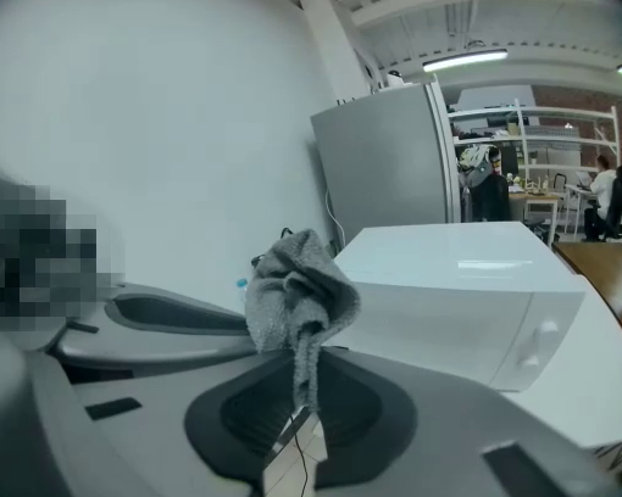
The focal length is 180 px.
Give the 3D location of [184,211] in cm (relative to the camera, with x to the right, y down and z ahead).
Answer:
(-36.8, -11.3, 47.1)

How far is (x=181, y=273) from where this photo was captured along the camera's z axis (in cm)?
46.0

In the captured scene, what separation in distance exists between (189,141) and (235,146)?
0.173 metres

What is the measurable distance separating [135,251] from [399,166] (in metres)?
0.932

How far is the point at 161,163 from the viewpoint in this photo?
0.410 meters

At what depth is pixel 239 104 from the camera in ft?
1.981

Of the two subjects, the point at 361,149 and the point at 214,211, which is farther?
the point at 361,149

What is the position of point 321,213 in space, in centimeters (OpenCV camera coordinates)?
(5.8, -19.5, 102.2)

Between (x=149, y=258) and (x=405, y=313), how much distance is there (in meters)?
0.617

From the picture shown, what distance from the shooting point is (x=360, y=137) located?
0.679 meters

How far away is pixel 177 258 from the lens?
45.3 cm

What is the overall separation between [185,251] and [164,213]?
4.90 inches

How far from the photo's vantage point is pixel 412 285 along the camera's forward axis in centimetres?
28.2

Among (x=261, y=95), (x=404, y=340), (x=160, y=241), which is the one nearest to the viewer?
(x=404, y=340)

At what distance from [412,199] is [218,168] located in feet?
2.488

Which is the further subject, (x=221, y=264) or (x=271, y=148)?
(x=271, y=148)

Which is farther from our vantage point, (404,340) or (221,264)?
(221,264)

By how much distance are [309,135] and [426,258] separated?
36.65 inches

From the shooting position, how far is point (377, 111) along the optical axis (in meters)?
0.607

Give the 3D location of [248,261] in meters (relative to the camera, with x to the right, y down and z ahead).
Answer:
(-0.227, 0.045, 0.641)

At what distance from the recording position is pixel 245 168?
640 mm

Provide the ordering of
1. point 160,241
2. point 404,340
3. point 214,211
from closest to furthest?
point 404,340 → point 160,241 → point 214,211

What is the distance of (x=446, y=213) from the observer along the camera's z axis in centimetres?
67.7
